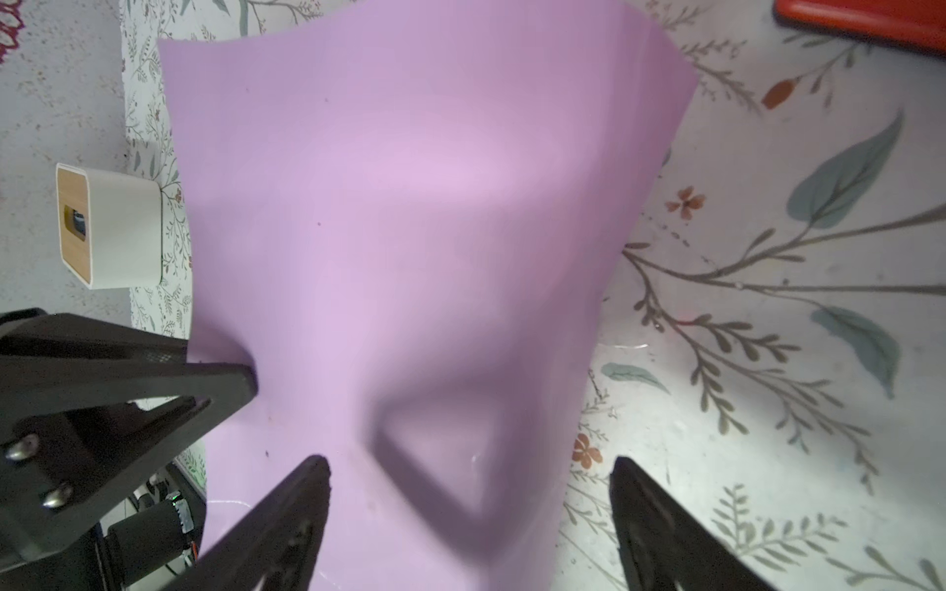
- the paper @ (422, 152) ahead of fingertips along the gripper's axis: 0.034 m.
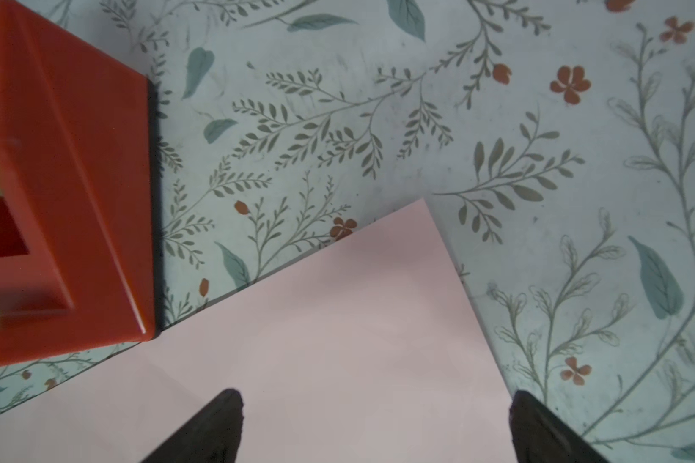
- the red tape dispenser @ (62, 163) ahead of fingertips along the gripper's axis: 0.073 m.
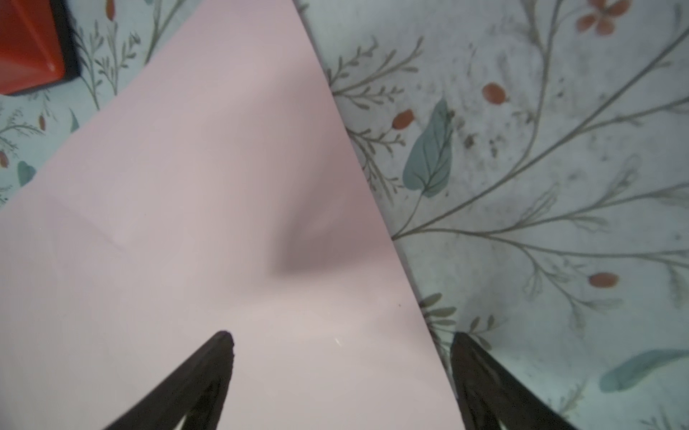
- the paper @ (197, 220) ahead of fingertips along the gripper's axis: 0.050 m.
